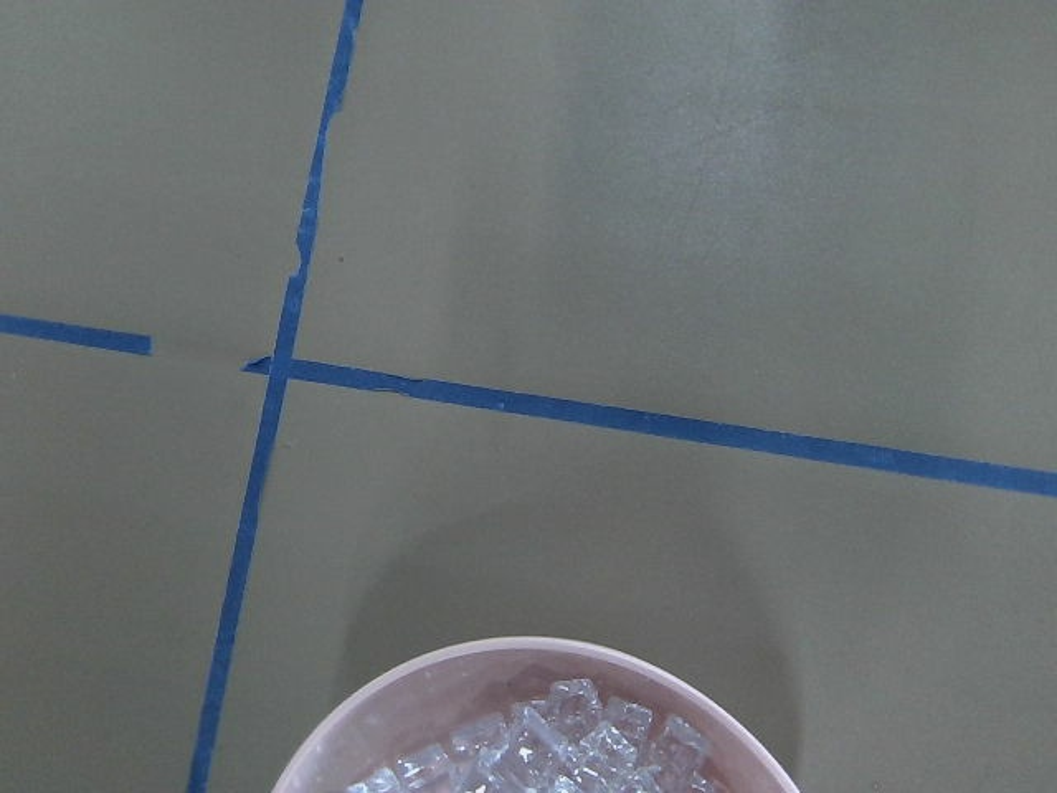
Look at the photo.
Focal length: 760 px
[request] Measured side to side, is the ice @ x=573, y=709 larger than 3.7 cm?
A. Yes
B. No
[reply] B
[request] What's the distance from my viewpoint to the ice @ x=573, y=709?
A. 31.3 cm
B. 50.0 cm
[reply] A
